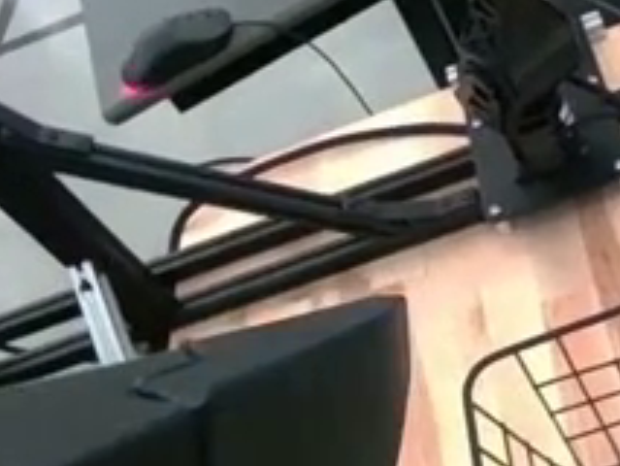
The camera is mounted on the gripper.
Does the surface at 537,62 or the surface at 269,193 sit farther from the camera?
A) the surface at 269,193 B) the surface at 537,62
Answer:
A)
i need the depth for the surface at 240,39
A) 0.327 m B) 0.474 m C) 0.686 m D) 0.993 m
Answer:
D)
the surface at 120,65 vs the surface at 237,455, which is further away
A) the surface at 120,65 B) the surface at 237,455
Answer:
A)
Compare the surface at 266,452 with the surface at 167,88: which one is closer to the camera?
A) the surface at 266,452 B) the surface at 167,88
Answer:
A)
